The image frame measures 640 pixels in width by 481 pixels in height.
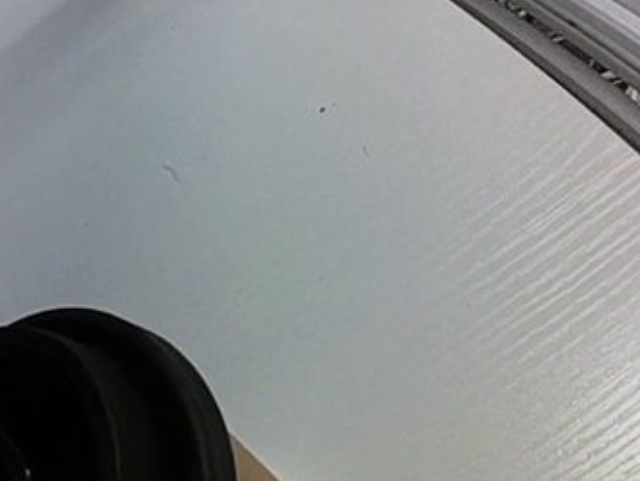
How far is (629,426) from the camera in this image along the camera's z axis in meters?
0.164

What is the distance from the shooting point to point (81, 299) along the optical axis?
0.854 ft

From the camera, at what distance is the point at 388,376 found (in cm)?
19.8

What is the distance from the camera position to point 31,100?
1.197ft

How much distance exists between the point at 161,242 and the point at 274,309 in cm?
6.5

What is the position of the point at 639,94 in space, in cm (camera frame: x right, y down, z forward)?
(12.2, -5.4, 22.4)

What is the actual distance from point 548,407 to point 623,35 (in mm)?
139

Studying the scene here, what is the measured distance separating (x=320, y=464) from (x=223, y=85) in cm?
18.6

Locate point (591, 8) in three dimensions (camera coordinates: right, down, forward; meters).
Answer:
(0.109, -0.089, 0.232)

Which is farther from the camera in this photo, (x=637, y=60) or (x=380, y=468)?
(x=637, y=60)

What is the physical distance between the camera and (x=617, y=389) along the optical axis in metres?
0.171

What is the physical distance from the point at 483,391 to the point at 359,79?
0.144 metres

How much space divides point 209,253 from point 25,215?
0.120 m

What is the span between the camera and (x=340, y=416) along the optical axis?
7.72 inches

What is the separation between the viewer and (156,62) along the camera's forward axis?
334 millimetres

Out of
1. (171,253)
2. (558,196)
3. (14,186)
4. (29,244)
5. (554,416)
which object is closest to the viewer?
(554,416)

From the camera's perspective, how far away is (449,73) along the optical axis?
10.07 inches

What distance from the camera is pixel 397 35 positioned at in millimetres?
278

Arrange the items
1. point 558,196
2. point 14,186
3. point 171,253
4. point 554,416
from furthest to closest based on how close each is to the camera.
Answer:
point 14,186 > point 171,253 > point 558,196 > point 554,416

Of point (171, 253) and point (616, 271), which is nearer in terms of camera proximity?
point (616, 271)

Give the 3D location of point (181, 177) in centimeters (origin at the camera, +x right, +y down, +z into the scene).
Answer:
(-6.0, -2.7, 27.8)

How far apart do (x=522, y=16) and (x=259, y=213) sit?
142 mm

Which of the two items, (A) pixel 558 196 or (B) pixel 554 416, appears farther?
(A) pixel 558 196
